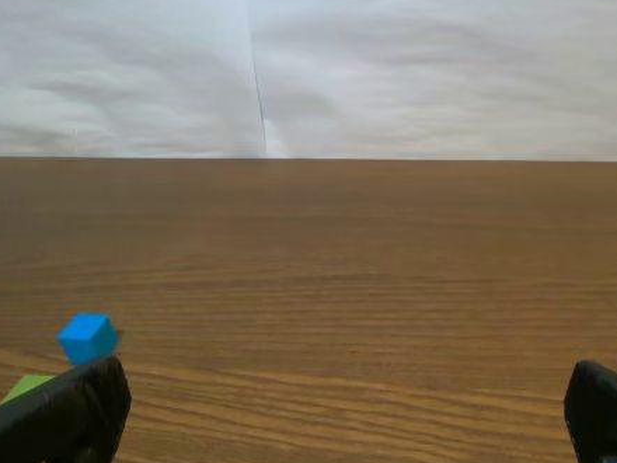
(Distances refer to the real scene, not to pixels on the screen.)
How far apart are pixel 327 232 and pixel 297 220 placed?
43 mm

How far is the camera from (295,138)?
0.64 metres

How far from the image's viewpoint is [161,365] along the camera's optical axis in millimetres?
345

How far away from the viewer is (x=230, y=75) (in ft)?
2.02

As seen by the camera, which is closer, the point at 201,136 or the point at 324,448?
the point at 324,448

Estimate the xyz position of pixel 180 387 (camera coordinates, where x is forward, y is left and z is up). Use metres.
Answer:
(0.324, 0.088, -0.109)

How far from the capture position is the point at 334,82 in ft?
1.93

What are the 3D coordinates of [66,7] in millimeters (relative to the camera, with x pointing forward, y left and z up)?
(621, 310, 289)

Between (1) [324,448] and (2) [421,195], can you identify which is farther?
(2) [421,195]

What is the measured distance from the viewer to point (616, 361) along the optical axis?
29.8 centimetres

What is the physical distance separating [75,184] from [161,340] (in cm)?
37.6

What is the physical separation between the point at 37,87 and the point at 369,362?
2.115ft

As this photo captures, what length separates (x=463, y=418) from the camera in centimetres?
27.7

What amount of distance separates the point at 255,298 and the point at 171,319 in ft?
0.23

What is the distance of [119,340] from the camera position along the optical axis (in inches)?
14.72

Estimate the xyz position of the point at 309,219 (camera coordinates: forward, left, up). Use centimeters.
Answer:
(50.7, -0.2, 1.3)

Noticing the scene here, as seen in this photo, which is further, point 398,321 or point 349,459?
point 398,321

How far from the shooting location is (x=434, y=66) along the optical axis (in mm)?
550

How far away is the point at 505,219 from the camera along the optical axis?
1.540ft

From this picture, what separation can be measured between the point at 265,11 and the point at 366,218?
28.4cm

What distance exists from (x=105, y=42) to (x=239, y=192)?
27.7 centimetres

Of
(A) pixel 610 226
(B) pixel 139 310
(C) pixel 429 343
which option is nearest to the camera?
(C) pixel 429 343

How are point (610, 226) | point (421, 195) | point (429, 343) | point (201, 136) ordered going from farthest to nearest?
point (201, 136), point (421, 195), point (610, 226), point (429, 343)
